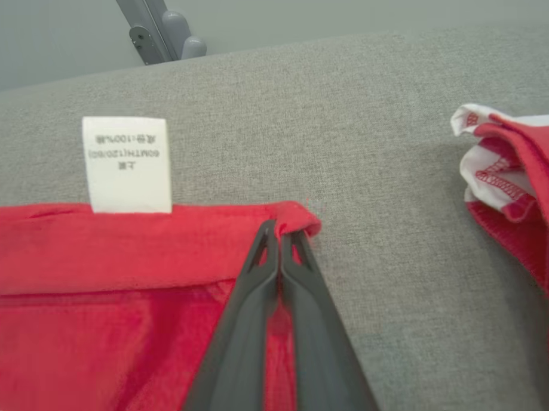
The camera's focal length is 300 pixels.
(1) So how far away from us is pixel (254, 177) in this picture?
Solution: Depth: 178 millimeters.
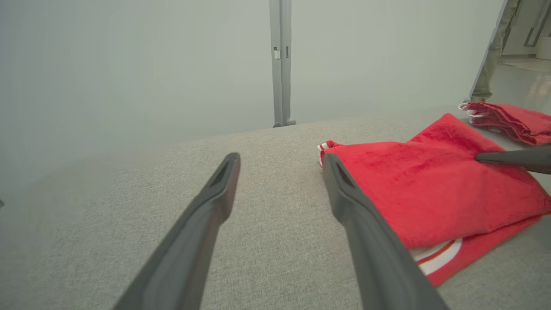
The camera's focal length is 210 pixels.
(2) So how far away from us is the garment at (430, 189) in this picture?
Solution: Depth: 238 millimeters.
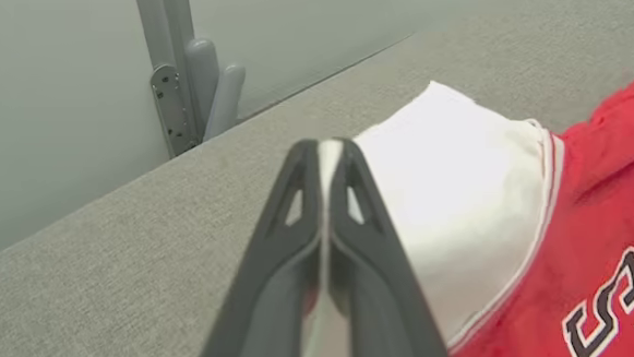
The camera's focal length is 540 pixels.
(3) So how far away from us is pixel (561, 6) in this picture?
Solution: Depth: 489 millimeters.
